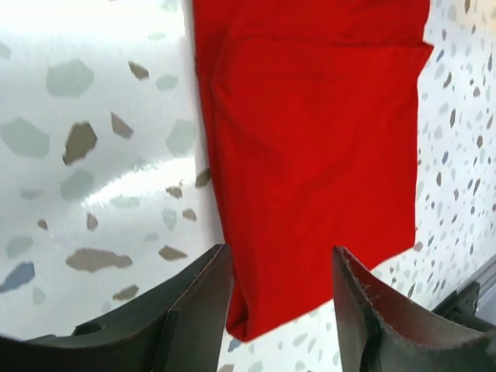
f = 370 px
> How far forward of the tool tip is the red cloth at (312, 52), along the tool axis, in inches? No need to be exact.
6 in.
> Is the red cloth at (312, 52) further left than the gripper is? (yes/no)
No.
